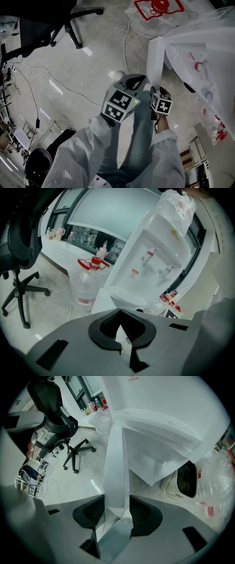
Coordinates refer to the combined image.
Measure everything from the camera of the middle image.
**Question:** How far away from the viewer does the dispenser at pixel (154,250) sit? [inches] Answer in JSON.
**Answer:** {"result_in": 6.6}

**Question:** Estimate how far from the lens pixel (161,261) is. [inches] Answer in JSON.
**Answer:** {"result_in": 8.5}

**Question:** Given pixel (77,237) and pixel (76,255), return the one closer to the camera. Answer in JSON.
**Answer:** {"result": "pixel (76,255)"}

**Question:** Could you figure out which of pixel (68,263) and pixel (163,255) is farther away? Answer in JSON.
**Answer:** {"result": "pixel (68,263)"}

